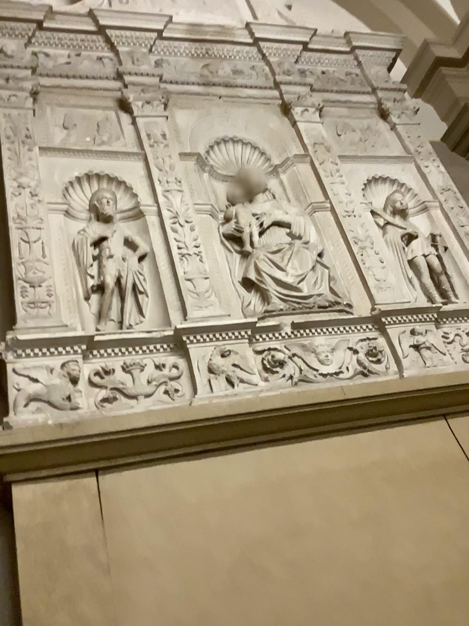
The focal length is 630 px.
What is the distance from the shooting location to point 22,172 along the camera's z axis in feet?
7.79

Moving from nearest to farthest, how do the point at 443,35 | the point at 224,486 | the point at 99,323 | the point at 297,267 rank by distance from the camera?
the point at 224,486
the point at 99,323
the point at 297,267
the point at 443,35

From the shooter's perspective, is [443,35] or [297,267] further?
[443,35]

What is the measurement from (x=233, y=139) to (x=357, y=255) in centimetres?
82

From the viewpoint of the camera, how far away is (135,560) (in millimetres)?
1688

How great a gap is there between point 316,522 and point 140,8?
2.63 m

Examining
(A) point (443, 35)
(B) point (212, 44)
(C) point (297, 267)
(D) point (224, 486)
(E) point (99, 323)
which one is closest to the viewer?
(D) point (224, 486)

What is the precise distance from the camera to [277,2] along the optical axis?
11.6ft

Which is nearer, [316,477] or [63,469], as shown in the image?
[63,469]

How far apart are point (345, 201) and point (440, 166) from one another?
713mm

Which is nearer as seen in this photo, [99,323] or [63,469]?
[63,469]

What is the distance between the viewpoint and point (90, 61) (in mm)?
2919

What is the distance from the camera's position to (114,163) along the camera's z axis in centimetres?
260

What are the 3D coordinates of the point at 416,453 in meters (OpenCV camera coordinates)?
(0.60, 0.47, 2.11)

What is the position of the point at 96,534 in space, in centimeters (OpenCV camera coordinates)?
(-37, 58, 170)

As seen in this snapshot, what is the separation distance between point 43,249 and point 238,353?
778mm

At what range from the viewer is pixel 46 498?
1.71m

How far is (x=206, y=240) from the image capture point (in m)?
2.48

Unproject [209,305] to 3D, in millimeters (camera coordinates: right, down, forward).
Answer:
(-92, -27, 2293)

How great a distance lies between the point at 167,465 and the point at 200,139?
159cm

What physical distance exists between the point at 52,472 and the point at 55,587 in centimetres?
29

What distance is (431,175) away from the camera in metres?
3.11

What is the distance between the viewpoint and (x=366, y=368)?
2.27m
